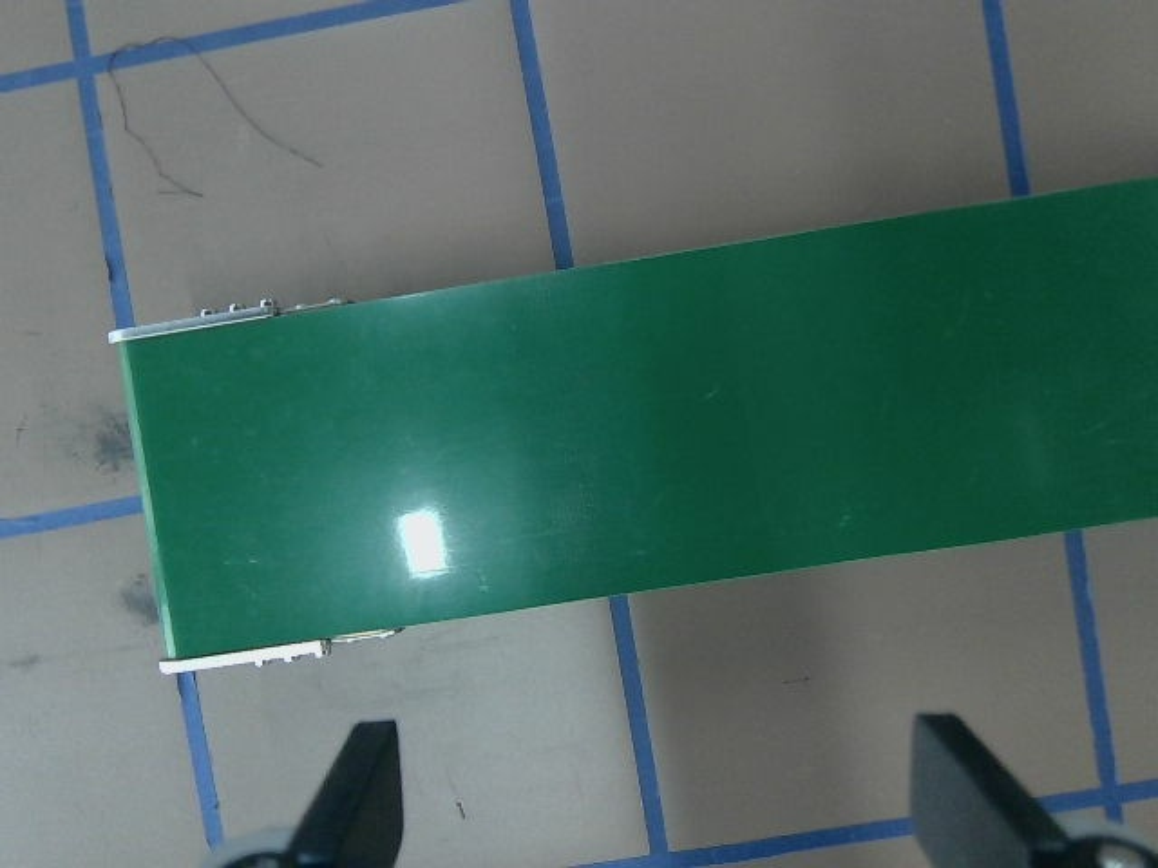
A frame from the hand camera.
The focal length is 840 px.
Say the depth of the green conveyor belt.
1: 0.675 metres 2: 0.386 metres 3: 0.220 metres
2
